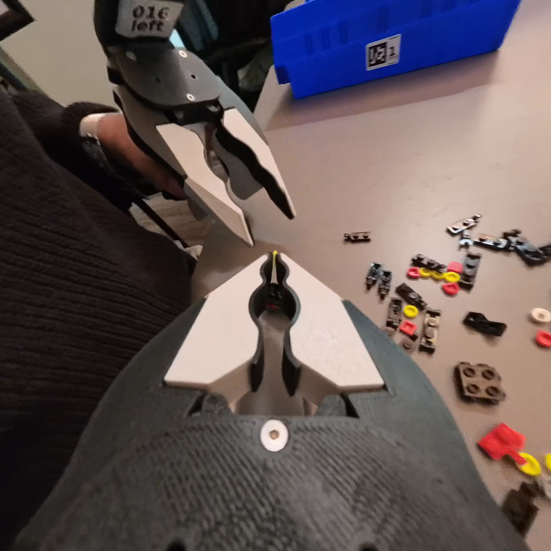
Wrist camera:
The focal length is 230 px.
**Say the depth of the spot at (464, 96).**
25.7 cm

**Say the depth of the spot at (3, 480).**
10.8 cm

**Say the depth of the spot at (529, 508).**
9.8 cm

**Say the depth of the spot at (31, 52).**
234.7 cm

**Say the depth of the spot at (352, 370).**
6.8 cm

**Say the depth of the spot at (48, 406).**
11.9 cm

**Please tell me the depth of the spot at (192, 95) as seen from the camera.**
17.3 cm

